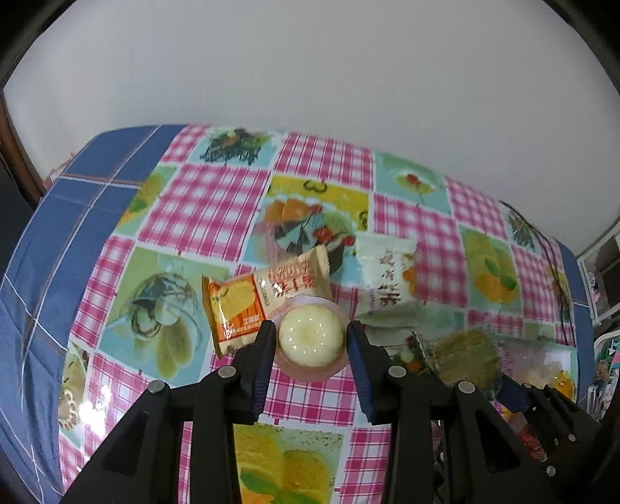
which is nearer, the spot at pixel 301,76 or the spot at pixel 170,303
the spot at pixel 170,303
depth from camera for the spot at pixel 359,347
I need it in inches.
roughly 3.8 inches
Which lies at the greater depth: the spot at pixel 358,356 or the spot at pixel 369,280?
the spot at pixel 369,280
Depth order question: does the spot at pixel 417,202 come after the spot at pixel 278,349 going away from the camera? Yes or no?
yes
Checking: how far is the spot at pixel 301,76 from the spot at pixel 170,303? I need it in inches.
roughly 12.3 inches
